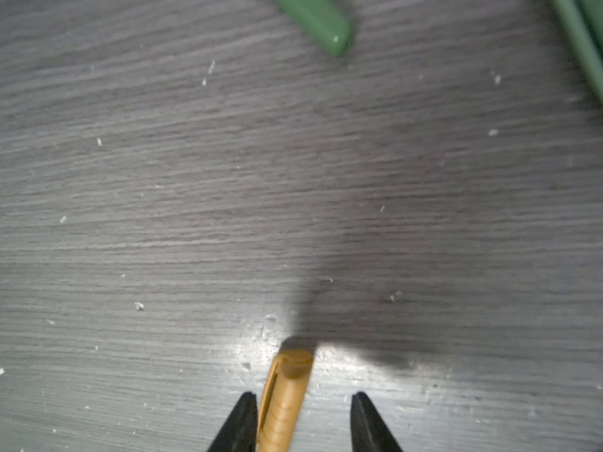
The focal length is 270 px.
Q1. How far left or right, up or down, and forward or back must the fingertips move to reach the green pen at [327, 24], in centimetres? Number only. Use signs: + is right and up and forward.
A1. +0.8, +10.7, +4.3

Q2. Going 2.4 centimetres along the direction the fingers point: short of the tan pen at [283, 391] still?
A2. no

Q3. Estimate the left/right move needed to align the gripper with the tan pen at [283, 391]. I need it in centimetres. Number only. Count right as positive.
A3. -0.8

